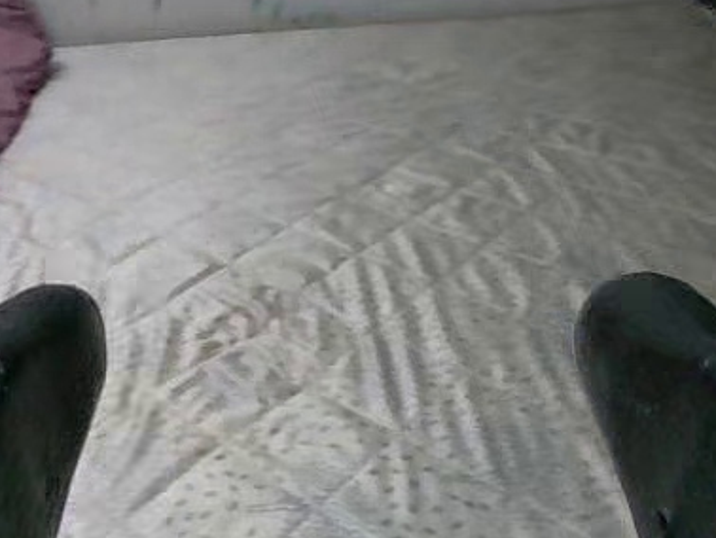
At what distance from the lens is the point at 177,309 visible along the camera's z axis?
2.337ft

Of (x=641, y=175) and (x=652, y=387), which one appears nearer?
(x=652, y=387)

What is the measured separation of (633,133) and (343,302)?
0.50m

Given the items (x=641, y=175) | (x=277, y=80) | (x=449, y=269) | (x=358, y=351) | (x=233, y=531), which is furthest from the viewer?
(x=277, y=80)

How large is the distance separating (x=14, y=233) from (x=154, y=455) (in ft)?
1.27

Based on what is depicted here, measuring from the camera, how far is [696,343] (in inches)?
3.19

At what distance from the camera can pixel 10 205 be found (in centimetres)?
87.3

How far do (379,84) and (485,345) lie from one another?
0.59m

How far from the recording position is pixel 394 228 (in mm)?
827

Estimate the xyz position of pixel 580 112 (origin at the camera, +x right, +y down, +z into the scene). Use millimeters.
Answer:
(296, -209, 1062)

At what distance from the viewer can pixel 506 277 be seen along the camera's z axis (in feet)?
2.47

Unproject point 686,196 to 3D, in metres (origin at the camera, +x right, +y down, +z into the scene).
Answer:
(0.361, -0.080, 0.880)

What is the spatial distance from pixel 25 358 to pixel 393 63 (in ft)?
3.92

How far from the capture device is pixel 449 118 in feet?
3.45

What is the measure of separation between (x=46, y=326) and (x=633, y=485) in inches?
2.75

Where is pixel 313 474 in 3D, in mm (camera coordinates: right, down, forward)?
(-33, 149, 551)

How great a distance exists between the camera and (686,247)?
800mm

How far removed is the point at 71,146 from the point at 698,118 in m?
0.82

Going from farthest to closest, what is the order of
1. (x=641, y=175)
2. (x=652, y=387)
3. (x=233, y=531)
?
(x=641, y=175), (x=233, y=531), (x=652, y=387)

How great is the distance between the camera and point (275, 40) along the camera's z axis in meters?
1.31

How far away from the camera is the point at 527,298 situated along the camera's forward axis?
0.73 m

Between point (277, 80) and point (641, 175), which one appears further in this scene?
point (277, 80)

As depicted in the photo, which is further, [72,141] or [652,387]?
[72,141]
